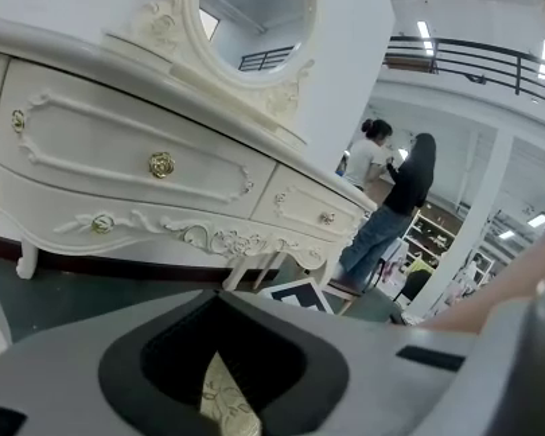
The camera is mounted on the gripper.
The distance from the camera to the surface at <225, 14> is 2636 millimeters.
Taking the surface at <187, 207> as the reference, the surface at <346, 260> is farther away by 1471 millimeters.
For the surface at <100, 166> versus the surface at <226, 73>, the deeper object is the surface at <226, 73>.
The range from the camera to the surface at <35, 152> is 104 millimeters.
